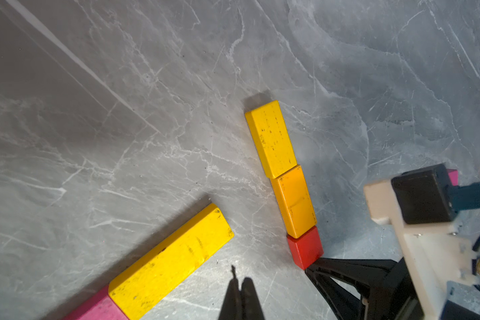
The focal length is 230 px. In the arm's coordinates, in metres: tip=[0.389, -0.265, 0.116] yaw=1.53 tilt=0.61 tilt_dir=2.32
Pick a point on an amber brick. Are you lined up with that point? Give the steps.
Amber brick: pixel (296, 202)
Going straight down, the gripper lands at: (193, 229)
Error right in the picture ~ 0.098 m
Error up in the picture ~ 0.010 m
Picture right, in the arm's axes = (cos(yaw), sin(yaw)) = (cos(1.53), sin(1.53)) = (0.041, 0.999)
Picture up, in the arm's axes = (-sin(yaw), cos(yaw)) = (-0.999, 0.041)
Move = error right * picture right + error up * picture up = 0.098 * (0.041, 0.999) + 0.010 * (-0.999, 0.041) = (-0.006, 0.098) m
Target = tip + move = (0.389, -0.265) + (-0.006, 0.098) = (0.383, -0.167) m
Length of the move = sqrt((-0.006)**2 + 0.098**2) = 0.098 m
Lined up (within 0.02 m)? 0.098 >= 0.02, so no
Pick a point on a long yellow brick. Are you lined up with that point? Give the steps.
Long yellow brick: pixel (172, 264)
Going straight down, the gripper lands at: (193, 229)
Error right in the picture ~ -0.016 m
Error up in the picture ~ -0.023 m
Picture right, in the arm's axes = (cos(yaw), sin(yaw)) = (cos(1.53), sin(1.53)) = (0.041, 0.999)
Picture up, in the arm's axes = (-sin(yaw), cos(yaw)) = (-0.999, 0.041)
Move = error right * picture right + error up * picture up = -0.016 * (0.041, 0.999) + (-0.023) * (-0.999, 0.041) = (0.022, -0.017) m
Target = tip + move = (0.389, -0.265) + (0.022, -0.017) = (0.411, -0.282) m
Length of the move = sqrt(0.022**2 + (-0.017)**2) = 0.028 m
Lined up (within 0.02 m)? 0.028 >= 0.02, so no
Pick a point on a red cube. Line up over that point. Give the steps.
Red cube: pixel (305, 250)
Going straight down, the gripper lands at: (193, 229)
Error right in the picture ~ 0.113 m
Error up in the picture ~ -0.037 m
Picture right, in the arm's axes = (cos(yaw), sin(yaw)) = (cos(1.53), sin(1.53)) = (0.041, 0.999)
Picture up, in the arm's axes = (-sin(yaw), cos(yaw)) = (-0.999, 0.041)
Move = error right * picture right + error up * picture up = 0.113 * (0.041, 0.999) + (-0.037) * (-0.999, 0.041) = (0.042, 0.111) m
Target = tip + move = (0.389, -0.265) + (0.042, 0.111) = (0.431, -0.154) m
Length of the move = sqrt(0.042**2 + 0.111**2) = 0.119 m
Lined up before the move (within 0.02 m)? 0.119 >= 0.02, so no
